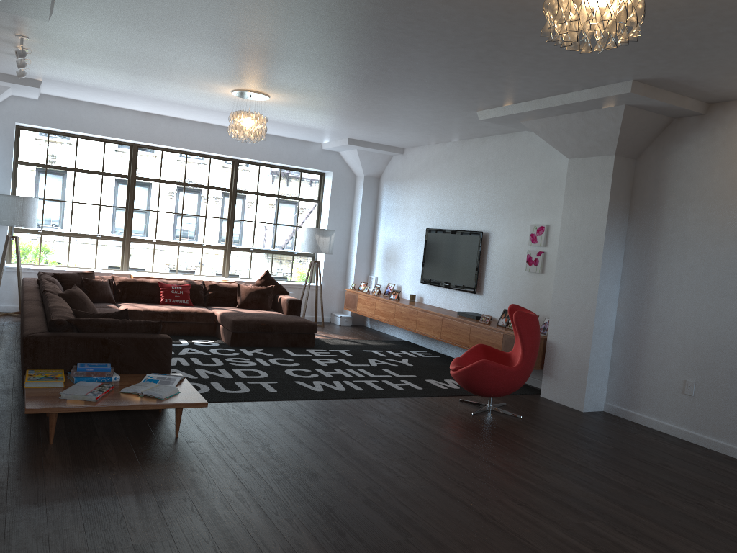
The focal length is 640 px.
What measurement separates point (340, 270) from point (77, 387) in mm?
6995

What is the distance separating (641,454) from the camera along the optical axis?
16.7ft

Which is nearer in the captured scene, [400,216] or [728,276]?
[728,276]

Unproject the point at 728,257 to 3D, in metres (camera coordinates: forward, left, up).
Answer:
(5.45, -3.07, 0.16)

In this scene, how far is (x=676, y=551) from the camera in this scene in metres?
3.40

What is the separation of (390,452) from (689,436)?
291cm

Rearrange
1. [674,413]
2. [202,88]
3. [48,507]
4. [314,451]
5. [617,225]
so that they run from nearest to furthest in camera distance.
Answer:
[48,507] < [314,451] < [674,413] < [617,225] < [202,88]

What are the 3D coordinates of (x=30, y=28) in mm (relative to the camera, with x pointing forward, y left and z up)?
(5495, 2909, 2135)

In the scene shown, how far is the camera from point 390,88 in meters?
6.31

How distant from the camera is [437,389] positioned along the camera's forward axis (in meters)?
6.63

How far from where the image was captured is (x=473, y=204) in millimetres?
8565

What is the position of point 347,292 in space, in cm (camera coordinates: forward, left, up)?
(1065, 34, -27)

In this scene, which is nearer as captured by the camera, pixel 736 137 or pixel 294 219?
pixel 736 137

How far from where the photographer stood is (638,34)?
2.83 meters

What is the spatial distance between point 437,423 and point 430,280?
13.2ft

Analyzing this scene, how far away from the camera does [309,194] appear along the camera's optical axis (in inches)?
434

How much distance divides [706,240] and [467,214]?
350cm

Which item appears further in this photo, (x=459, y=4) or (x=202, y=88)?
(x=202, y=88)

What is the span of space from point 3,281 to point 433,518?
7.49m

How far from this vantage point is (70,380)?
454cm

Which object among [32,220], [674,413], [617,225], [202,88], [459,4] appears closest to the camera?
[459,4]

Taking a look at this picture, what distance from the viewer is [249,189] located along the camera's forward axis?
1052 cm

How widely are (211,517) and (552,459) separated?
2629 millimetres
